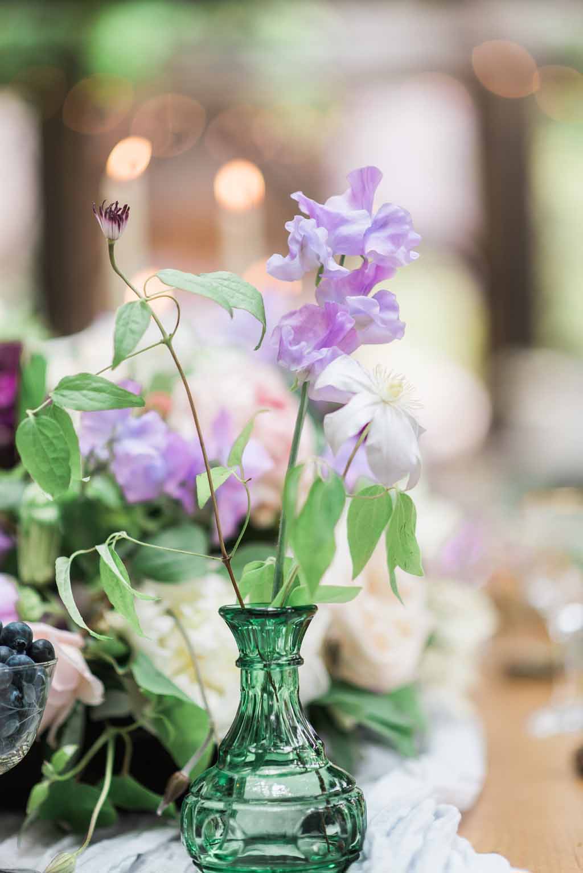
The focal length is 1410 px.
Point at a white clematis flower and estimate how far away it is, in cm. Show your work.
Position in the image: (375, 412)
Edge pixels: (335, 359), (415, 484)
Apparent span = sqrt((415 - 335)**2 + (484 - 359)**2) = 148 px
True span ~ 5.5 cm
Distance = focal length * true span / apparent span = 1410 * 5.5 / 148 = 52.4 cm
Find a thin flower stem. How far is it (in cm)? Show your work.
Position in the image: (197, 426)
Edge pixels: (111, 243), (244, 606)
Apparent span = sqrt((244 - 111)**2 + (606 - 243)**2) = 387 px
True span ~ 15.2 cm
Distance = focal length * true span / apparent span = 1410 * 15.2 / 387 = 55.4 cm
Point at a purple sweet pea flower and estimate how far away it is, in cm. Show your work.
Position in the image: (232, 485)
Edge pixels: (225, 410), (235, 531)
Apparent span = sqrt((235 - 225)**2 + (531 - 410)**2) = 121 px
True span ~ 6.3 cm
Distance = focal length * true span / apparent span = 1410 * 6.3 / 121 = 73.4 cm
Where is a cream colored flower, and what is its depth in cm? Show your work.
Position in the image: (210, 643)
Edge pixels: (111, 614), (325, 689)
Apparent span = sqrt((325 - 111)**2 + (689 - 614)**2) = 227 px
True span ~ 10.9 cm
Distance = focal length * true span / apparent span = 1410 * 10.9 / 227 = 67.7 cm
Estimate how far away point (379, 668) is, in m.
0.777
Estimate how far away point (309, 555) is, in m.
0.507
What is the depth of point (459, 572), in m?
1.071
